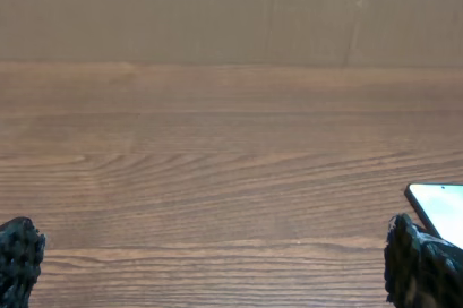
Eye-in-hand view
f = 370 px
[request] How far should you strafe to line up with the phone? I need it in millimeters. No need to be exact.
[reply] 223 millimetres to the right
[request] Suppose you drive the end effector forward by 430 millimetres. Would you still come up short of the phone?
[reply] no
